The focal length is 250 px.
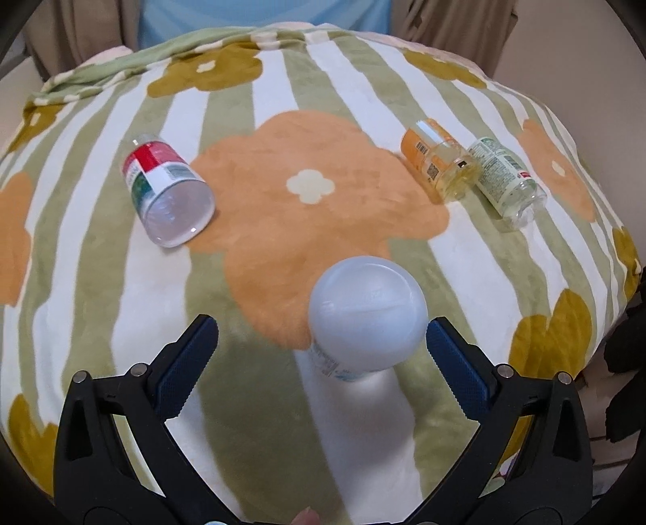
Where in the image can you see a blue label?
(368,319)

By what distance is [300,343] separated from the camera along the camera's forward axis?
17.4 cm

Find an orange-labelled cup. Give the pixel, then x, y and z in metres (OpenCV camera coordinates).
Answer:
(438, 164), at (0.126, -0.100, 0.237)

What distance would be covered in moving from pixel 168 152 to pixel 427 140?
27.0cm

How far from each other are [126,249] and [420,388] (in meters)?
0.291

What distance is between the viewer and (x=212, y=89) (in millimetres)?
352

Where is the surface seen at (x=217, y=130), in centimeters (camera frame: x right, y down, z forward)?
(-14.7, -17.6, 29.6)

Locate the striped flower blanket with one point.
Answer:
(323,194)

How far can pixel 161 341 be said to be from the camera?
157 mm

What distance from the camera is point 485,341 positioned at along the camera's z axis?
7.15 inches

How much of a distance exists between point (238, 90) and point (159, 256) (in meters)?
0.335

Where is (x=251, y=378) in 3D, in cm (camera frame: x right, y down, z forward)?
(-5.0, 8.6, 15.6)

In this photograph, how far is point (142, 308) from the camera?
16.7 centimetres

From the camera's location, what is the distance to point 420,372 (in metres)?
0.168

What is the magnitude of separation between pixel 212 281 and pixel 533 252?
0.370 metres

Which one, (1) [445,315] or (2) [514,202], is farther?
(2) [514,202]

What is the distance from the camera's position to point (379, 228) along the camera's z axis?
23.3 cm

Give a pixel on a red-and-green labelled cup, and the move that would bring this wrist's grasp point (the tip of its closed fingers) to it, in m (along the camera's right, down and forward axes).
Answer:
[168,196], offset (-0.121, -0.082, 0.035)

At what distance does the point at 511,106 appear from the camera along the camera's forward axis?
0.428m

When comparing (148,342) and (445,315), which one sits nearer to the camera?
(148,342)

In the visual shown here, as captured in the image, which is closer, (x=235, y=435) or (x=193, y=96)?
(x=235, y=435)
